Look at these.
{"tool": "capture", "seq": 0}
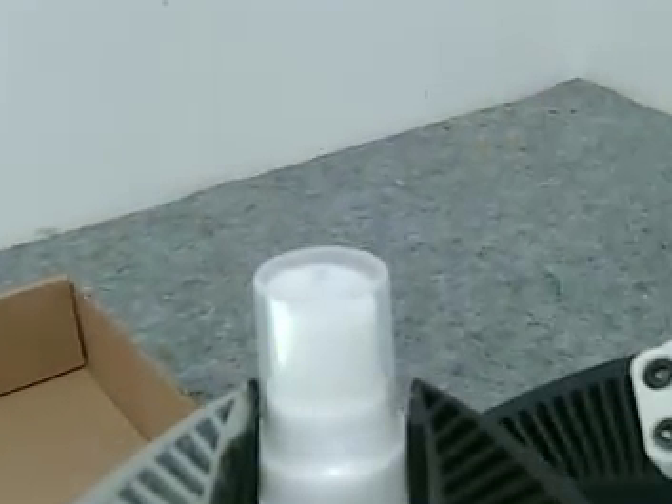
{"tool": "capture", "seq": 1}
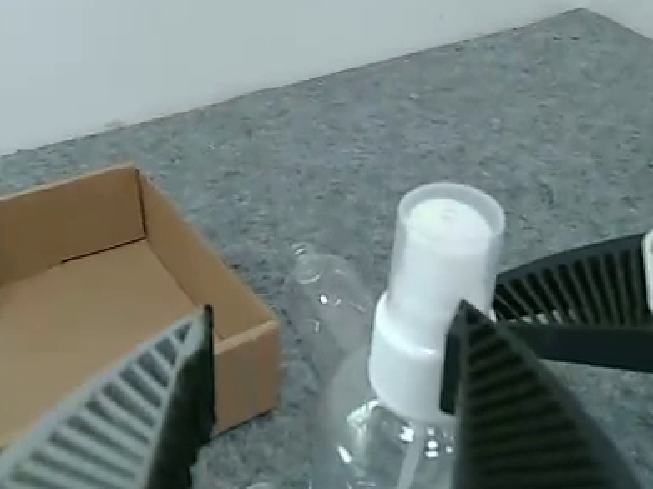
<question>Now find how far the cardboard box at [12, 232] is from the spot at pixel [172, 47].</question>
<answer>23.7 centimeters</answer>
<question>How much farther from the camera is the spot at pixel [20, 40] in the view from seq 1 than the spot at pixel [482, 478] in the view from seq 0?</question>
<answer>42.0 centimeters</answer>
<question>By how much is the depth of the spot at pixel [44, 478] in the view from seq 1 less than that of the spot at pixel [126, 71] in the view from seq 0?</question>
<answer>46.0 centimeters</answer>
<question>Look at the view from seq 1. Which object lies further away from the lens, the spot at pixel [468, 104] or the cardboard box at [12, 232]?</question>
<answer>The spot at pixel [468, 104]</answer>
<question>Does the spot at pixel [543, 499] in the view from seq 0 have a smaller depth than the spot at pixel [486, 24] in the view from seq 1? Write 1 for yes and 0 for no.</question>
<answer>1</answer>
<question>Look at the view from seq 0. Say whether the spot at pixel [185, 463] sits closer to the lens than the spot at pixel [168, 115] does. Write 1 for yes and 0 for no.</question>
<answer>1</answer>
